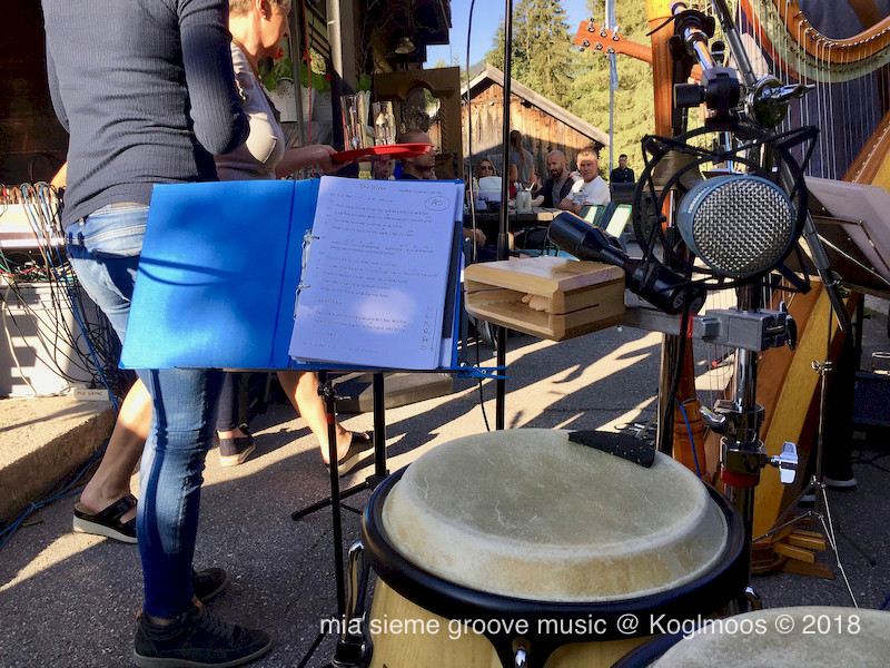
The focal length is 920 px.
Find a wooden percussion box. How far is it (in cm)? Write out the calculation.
Position in the image: (546, 295)
Endpoints: (464, 290), (623, 300)
Size in the image = sqrt((623 - 464)**2 + (300 - 290)**2) = 159 px
Actual size ~ 19.8 cm
Depth = focal length * actual size / size in the image = 920 * 19.8 / 159 = 114.6 cm
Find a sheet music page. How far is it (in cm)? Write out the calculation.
Position in the image: (376, 273)
Endpoints: (349, 364), (403, 182)
Size in the image = sqrt((403 - 349)**2 + (364 - 182)**2) = 190 px
Actual size ~ 27.0 cm
Depth = focal length * actual size / size in the image = 920 * 27.0 / 190 = 130.7 cm
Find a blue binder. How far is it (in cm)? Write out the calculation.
Position in the image: (228, 276)
Endpoints: (135, 296), (458, 226)
Size in the image = sqrt((458 - 135)**2 + (296 - 226)**2) = 330 px
Actual size ~ 50.3 cm
Depth = focal length * actual size / size in the image = 920 * 50.3 / 330 = 140.2 cm
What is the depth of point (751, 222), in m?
1.084
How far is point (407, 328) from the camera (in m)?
1.288
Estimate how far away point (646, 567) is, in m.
1.002
